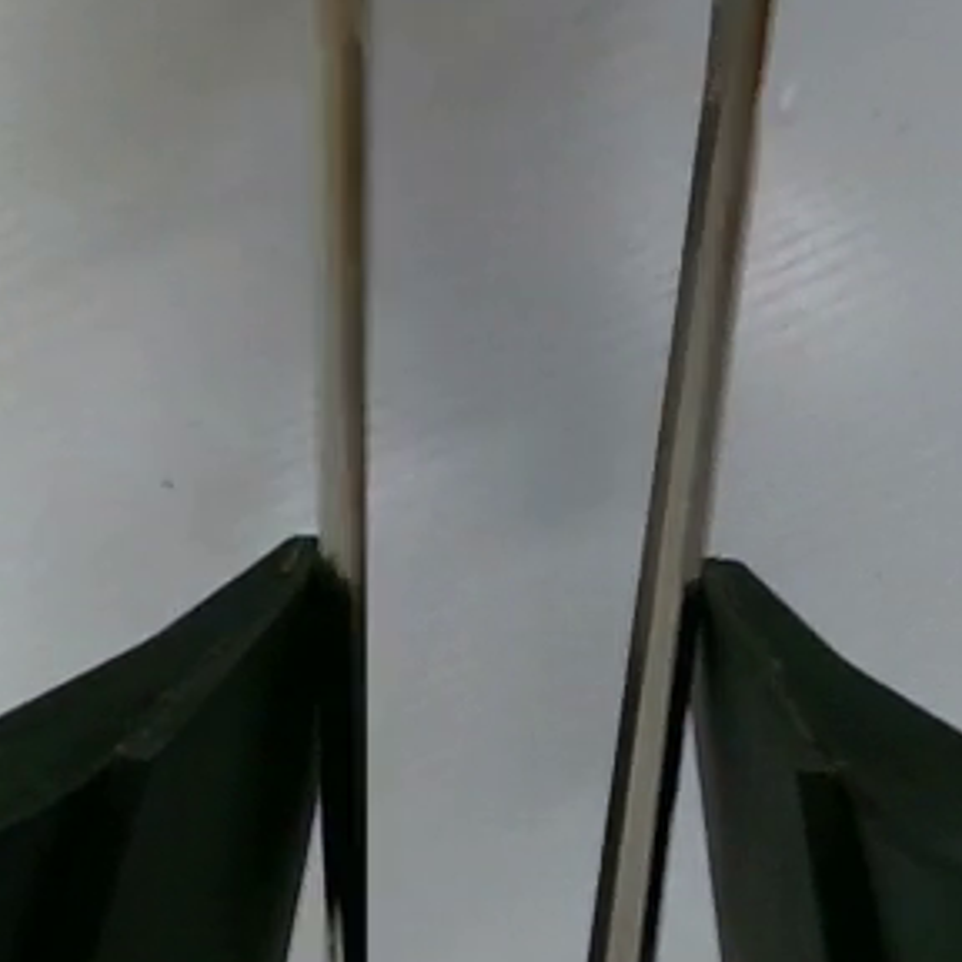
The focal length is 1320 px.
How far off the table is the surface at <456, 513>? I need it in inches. About 0.0 in
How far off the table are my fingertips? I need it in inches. About 2.8 in
